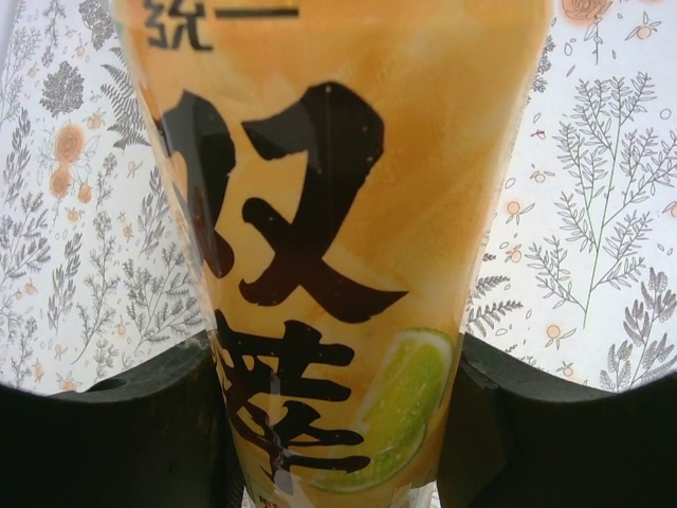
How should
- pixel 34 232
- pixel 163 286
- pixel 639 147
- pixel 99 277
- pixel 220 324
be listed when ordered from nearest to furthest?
pixel 220 324, pixel 639 147, pixel 163 286, pixel 99 277, pixel 34 232

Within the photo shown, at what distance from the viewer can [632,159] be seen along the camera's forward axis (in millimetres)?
268

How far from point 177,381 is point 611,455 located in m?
0.067

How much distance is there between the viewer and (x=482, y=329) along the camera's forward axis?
296 mm

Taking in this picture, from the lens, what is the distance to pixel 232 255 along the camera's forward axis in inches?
2.53

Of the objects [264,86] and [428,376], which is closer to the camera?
[264,86]

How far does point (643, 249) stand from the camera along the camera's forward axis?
10.44 inches

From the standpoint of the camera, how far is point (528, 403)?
0.063 meters

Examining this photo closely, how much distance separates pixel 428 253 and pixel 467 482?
56 millimetres

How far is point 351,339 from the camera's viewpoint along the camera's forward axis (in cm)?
6.9

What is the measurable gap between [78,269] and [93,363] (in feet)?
0.320

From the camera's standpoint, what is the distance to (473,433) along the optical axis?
0.082 m

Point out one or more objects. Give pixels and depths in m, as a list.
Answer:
- amber bottle [339, 212]: 0.057 m

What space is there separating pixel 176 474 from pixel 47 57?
0.533 metres

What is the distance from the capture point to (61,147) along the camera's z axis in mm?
436

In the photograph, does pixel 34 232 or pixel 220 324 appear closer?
pixel 220 324

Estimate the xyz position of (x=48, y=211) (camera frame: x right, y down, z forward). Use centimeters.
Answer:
(-30.8, -4.7, 44.1)

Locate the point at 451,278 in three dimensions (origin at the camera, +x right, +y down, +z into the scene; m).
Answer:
(0.019, 0.004, 0.067)
